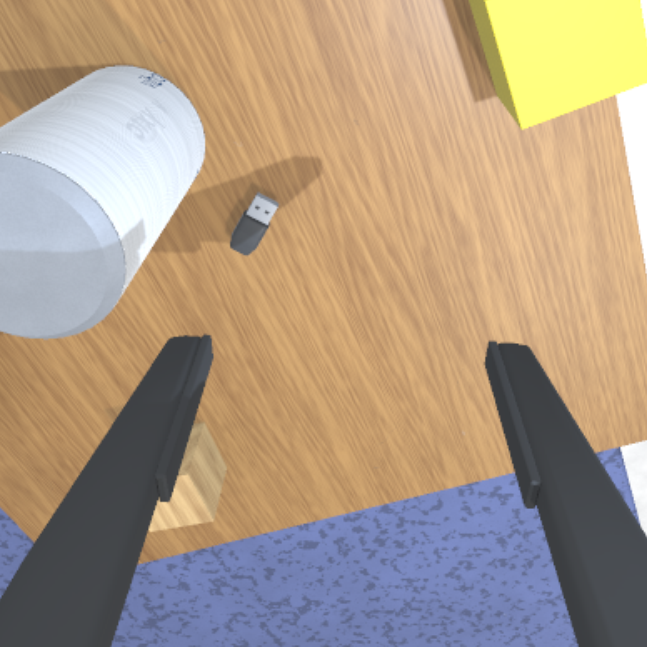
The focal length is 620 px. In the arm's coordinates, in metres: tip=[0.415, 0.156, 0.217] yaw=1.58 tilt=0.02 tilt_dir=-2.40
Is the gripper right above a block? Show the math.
Block: pixel (562, 29)
Where the gripper would land: (356, 122)
Error right in the picture ≈ 0.072 m
Error up in the picture ≈ 0.052 m
Picture right, in the arm's axes = (cos(yaw), sin(yaw)) = (cos(1.58), sin(1.58)) = (-0.009, 1.000)
Picture up, in the arm's axes = (-sin(yaw), cos(yaw)) = (-1.000, -0.009)
Move = error right × picture right + error up × picture up = 0.072 × (-0.009, 1.000) + 0.052 × (-1.000, -0.009) = (-0.053, 0.072) m
New position = tip + move = (0.415, 0.156) + (-0.053, 0.072) = (0.362, 0.228) m
Length of the move = √((-0.053)² + 0.072²) = 0.089 m
Lined up (within 0.02 m)? 0.089 ≥ 0.02, so no
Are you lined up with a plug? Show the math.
Plug: pixel (252, 224)
Where the gripper would land: (356, 122)
Error right in the picture ≈ -0.050 m
Error up in the picture ≈ -0.051 m
Picture right, in the arm's axes = (cos(yaw), sin(yaw)) = (cos(1.58), sin(1.58)) = (-0.009, 1.000)
Picture up, in the arm's axes = (-sin(yaw), cos(yaw)) = (-1.000, -0.009)
Move = error right × picture right + error up × picture up = -0.050 × (-0.009, 1.000) + (-0.051) × (-1.000, -0.009) = (0.051, -0.050) m
New position = tip + move = (0.415, 0.156) + (0.051, -0.050) = (0.466, 0.106) m
Length of the move = √(0.051² + (-0.050)²) = 0.071 m
Lined up (within 0.02 m)? 0.071 ≥ 0.02, so no
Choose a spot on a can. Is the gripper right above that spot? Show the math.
Can: pixel (59, 204)
Where the gripper would land: (356, 122)
Error right in the picture ≈ -0.086 m
Error up in the picture ≈ 0.009 m, ignoring height (the point only appears below the landing spot because of the viewpoint)
Picture right, in the arm's axes = (cos(yaw), sin(yaw)) = (cos(1.58), sin(1.58)) = (-0.009, 1.000)
Picture up, in the arm's axes = (-sin(yaw), cos(yaw)) = (-1.000, -0.009)
Move = error right × picture right + error up × picture up = -0.086 × (-0.009, 1.000) + 0.009 × (-1.000, -0.009) = (-0.008, -0.086) m
New position = tip + move = (0.415, 0.156) + (-0.008, -0.086) = (0.407, 0.070) m
Length of the move = √((-0.008)² + (-0.086)²) = 0.086 m
Lined up (within 0.02 m)? 0.086 ≥ 0.02, so no
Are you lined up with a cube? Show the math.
Cube: pixel (194, 484)
Where the gripper would land: (356, 122)
Error right in the picture ≈ -0.086 m
Error up in the picture ≈ -0.203 m
Picture right, in the arm's axes = (cos(yaw), sin(yaw)) = (cos(1.58), sin(1.58)) = (-0.009, 1.000)
Picture up, in the arm's axes = (-sin(yaw), cos(yaw)) = (-1.000, -0.009)
Move = error right × picture right + error up × picture up = -0.086 × (-0.009, 1.000) + (-0.203) × (-1.000, -0.009) = (0.204, -0.084) m
New position = tip + move = (0.415, 0.156) + (0.204, -0.084) = (0.619, 0.072) m
Length of the move = √(0.204² + (-0.084)²) = 0.221 m
Lined up (within 0.02 m)? 0.221 ≥ 0.02, so no
